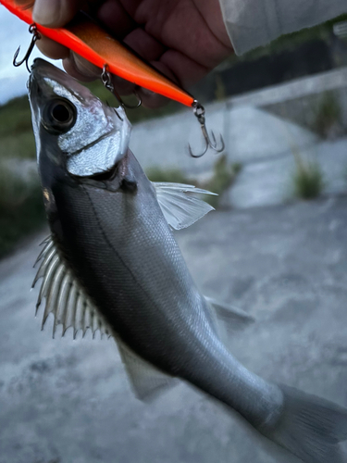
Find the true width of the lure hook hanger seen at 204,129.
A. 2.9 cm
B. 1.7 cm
B.
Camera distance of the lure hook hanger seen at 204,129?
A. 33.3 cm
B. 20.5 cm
A.
